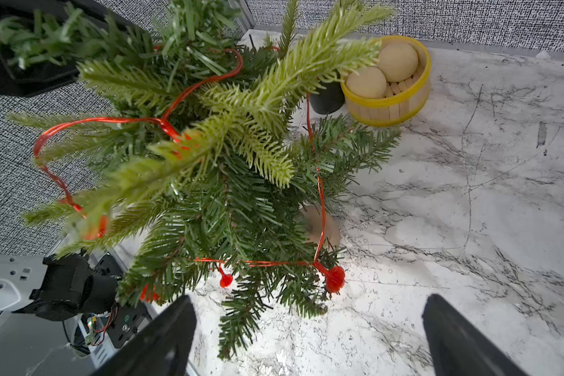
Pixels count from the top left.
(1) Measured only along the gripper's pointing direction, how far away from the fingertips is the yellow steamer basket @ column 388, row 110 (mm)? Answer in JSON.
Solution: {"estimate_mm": 383}
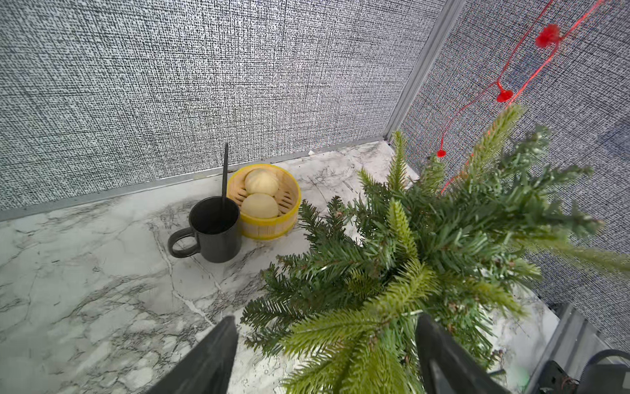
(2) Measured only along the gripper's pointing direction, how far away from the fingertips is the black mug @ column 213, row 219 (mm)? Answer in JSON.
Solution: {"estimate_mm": 293}
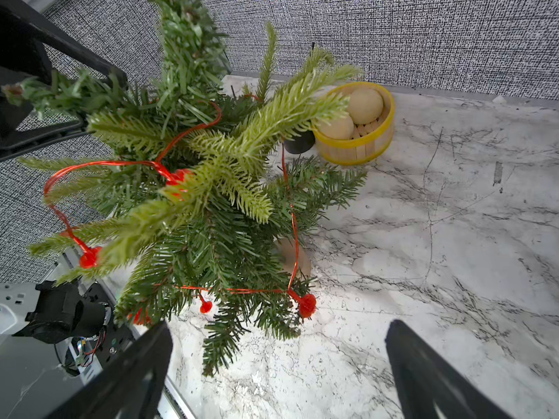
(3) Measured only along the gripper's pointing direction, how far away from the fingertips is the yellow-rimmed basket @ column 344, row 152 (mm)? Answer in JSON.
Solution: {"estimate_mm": 396}
